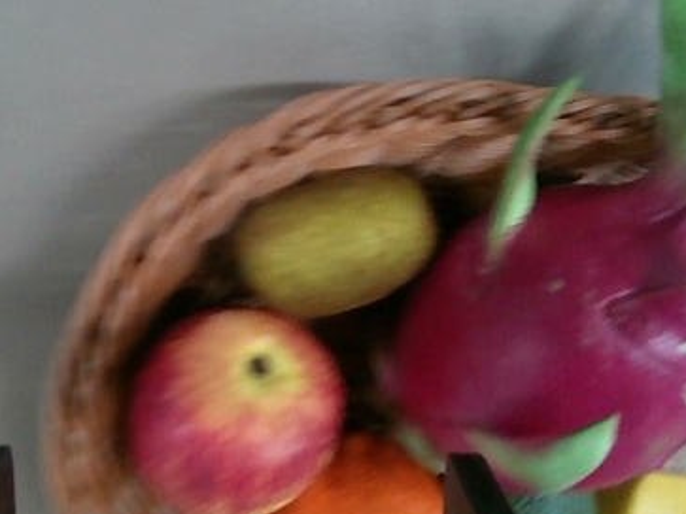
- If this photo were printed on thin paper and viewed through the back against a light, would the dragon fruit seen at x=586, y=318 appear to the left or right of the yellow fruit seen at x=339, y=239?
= left
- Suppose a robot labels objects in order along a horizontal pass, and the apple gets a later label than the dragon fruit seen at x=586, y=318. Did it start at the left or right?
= right
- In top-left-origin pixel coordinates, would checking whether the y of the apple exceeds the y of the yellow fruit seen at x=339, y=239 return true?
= yes
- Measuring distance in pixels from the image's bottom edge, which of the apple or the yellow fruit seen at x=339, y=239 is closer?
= the apple
